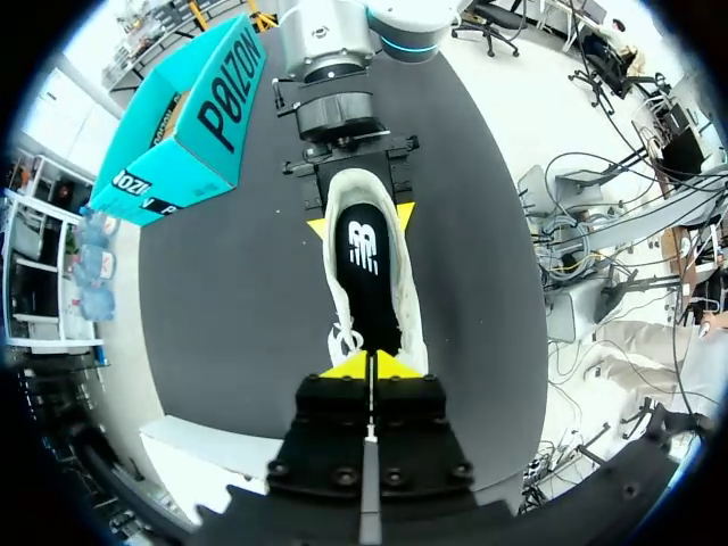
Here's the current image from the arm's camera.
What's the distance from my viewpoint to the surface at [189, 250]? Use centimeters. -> 31.4 cm
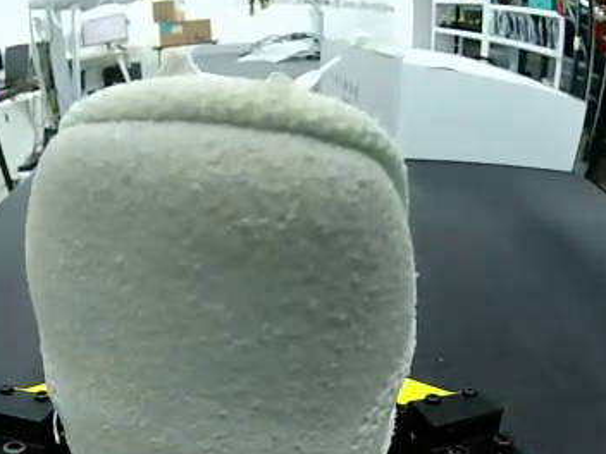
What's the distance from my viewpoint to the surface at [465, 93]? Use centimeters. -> 32.8 cm
